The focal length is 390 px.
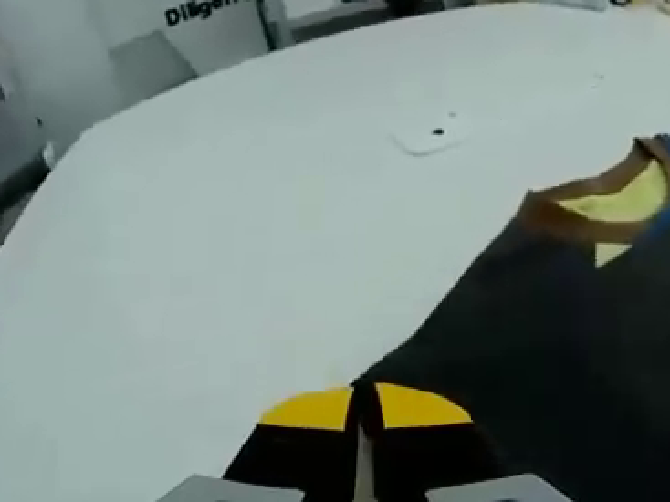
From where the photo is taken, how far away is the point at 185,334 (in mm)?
186

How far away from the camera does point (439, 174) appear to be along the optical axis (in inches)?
9.48

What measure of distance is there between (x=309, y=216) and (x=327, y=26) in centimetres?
184.4

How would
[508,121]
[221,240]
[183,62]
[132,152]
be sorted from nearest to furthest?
[221,240], [508,121], [132,152], [183,62]

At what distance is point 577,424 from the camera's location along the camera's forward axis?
98mm

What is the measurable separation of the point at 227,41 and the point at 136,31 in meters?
0.584

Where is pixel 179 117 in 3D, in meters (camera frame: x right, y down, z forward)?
(-0.230, -0.188, 0.511)

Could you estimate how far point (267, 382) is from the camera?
0.155 m

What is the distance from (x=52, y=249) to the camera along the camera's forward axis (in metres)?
0.301

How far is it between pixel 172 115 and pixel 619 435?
0.621m

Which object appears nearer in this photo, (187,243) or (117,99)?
(187,243)

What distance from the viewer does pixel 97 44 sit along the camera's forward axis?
1.601m

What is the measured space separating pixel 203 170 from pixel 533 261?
0.934 ft

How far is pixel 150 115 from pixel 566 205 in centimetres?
62.6

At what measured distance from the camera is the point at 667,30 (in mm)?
465

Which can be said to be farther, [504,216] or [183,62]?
[183,62]

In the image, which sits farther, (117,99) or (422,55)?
(117,99)

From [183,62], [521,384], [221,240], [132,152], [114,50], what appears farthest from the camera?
[183,62]

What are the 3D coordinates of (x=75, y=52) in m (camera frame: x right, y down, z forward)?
(-1.444, -1.025, 1.554)

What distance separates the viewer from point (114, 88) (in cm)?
175.2

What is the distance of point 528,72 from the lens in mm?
359

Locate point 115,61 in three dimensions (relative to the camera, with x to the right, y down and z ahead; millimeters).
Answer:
(-926, -751, 1277)

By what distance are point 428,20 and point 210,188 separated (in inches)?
25.81
